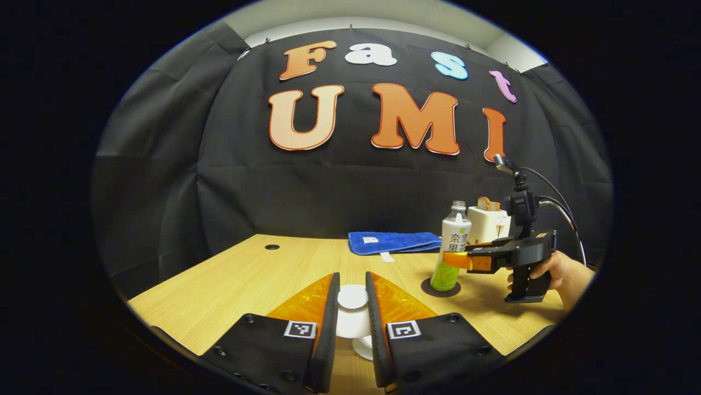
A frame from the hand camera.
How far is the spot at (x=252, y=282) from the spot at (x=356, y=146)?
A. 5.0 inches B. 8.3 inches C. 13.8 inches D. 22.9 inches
D.
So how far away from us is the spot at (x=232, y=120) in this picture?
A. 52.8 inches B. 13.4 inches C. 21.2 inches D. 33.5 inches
C.
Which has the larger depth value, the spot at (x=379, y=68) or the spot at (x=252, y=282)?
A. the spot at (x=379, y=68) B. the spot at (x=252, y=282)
A.
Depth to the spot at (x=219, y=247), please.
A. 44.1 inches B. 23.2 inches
B.
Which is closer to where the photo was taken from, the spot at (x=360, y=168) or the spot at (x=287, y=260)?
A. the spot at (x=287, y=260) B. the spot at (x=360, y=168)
A.
